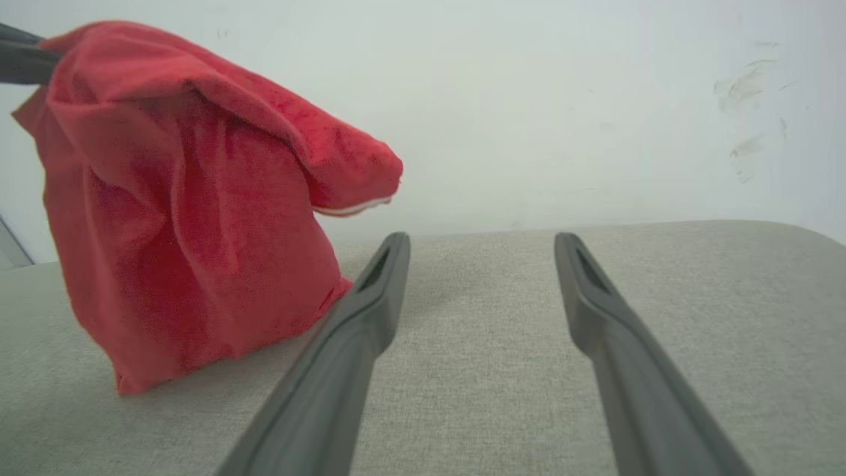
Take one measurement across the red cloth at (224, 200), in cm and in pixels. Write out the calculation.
Physical size ≈ 19.7 cm
Endpoints: (163, 31), (275, 342)
Apparent size = √((275 − 163)² + (342 − 31)²) = 331 px
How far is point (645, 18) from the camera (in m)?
0.48
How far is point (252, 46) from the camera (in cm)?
52.3
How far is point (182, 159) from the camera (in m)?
0.18
